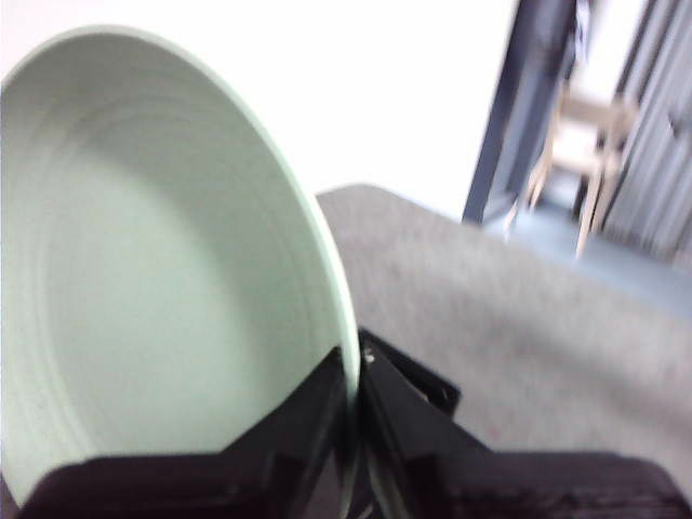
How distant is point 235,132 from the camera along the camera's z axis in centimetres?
14.5

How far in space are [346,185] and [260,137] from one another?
942mm

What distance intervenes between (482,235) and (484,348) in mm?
365

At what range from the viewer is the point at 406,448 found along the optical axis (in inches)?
3.12

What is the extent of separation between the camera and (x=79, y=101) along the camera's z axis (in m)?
0.163

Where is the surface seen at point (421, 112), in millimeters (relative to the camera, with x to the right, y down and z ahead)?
(166, -365, 1217)

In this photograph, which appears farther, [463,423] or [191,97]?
[463,423]

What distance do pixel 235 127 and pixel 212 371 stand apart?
8.4 cm

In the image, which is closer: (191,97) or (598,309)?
(191,97)

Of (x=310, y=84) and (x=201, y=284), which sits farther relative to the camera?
(x=310, y=84)

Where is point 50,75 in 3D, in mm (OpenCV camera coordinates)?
(-97, -59, 158)

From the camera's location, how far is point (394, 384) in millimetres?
105

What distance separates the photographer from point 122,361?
186 millimetres

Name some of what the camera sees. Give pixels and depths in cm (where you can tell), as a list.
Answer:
- green plate [162, 270]: 17.4 cm
- chair [584, 150]

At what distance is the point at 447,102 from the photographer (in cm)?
131.0

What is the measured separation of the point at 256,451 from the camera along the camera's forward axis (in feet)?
0.259

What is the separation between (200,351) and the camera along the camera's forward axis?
17.2 cm

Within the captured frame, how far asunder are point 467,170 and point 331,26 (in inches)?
34.63
